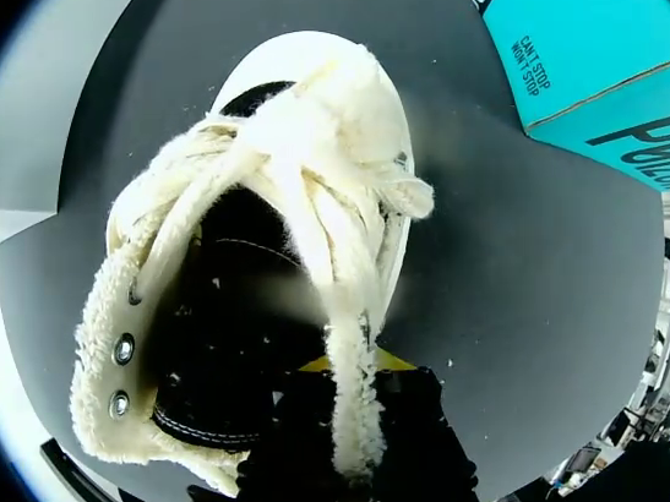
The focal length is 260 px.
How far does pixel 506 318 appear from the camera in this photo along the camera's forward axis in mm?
137

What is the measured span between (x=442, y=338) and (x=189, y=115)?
0.21 metres

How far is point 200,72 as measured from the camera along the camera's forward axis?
5.00 inches

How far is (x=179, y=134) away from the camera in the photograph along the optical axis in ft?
0.42

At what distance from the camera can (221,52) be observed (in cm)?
12.7

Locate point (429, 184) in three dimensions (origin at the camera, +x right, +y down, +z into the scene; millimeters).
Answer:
(51, -37, 133)

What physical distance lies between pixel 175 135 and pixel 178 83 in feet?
0.14

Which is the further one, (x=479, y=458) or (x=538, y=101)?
(x=479, y=458)

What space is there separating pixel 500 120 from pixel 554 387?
228 millimetres

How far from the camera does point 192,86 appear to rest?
12.7 cm

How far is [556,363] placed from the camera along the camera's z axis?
141 millimetres

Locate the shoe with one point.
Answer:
(322, 146)

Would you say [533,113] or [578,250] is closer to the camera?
[533,113]

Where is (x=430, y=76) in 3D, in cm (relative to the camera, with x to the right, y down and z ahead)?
(5.8, -11.3, 13.0)

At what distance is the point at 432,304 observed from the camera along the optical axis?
0.14 metres

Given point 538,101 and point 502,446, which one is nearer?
point 538,101

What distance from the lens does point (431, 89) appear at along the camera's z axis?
0.13 metres

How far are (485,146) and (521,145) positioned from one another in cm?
3.4
